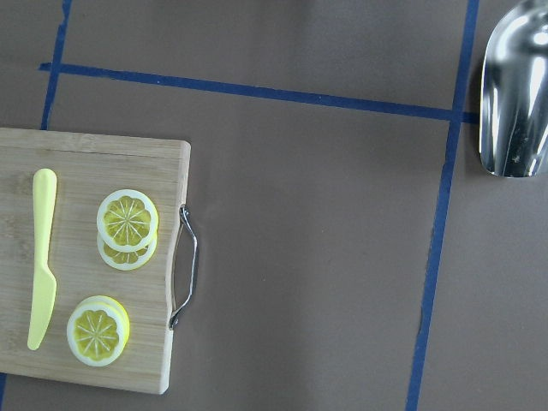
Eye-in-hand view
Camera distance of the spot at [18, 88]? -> 40.5 centimeters
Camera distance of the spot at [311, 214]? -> 37.1 centimeters
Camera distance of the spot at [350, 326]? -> 36.4 centimeters
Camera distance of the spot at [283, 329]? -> 37.0 centimeters
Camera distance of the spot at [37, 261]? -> 37.3 centimeters
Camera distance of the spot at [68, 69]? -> 40.0 centimeters
